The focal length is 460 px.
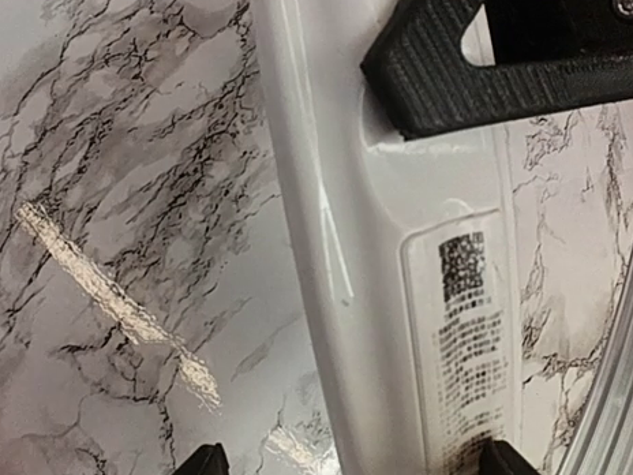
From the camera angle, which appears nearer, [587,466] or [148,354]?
[148,354]

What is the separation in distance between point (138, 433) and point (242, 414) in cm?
4.4

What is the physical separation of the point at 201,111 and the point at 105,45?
0.063 m

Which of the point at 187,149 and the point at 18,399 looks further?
the point at 187,149

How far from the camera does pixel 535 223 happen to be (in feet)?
0.870

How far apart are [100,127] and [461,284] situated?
0.587ft

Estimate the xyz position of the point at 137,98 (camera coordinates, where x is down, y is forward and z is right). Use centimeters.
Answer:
(-6.5, 20.1, -8.6)

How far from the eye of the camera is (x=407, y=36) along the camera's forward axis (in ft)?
0.206

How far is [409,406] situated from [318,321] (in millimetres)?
23

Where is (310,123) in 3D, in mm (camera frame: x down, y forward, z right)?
(-18, 70, -1)

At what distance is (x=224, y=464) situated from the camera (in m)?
0.098

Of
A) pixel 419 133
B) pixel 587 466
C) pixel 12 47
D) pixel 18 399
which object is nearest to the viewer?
pixel 419 133

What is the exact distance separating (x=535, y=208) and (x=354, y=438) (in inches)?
9.27

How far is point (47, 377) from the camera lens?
0.158m

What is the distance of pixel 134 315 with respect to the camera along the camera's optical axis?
0.177m

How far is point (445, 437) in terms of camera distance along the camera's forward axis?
0.267 ft

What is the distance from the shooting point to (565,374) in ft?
0.798

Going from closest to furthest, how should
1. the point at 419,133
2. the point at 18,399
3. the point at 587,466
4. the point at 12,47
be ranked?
the point at 419,133
the point at 18,399
the point at 12,47
the point at 587,466

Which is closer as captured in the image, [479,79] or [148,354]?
[479,79]

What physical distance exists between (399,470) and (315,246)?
0.156 feet

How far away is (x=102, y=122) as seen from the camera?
0.193 m

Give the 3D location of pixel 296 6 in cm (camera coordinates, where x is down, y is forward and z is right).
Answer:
(-3.7, 6.7, -0.4)

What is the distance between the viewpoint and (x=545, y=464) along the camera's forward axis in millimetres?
222
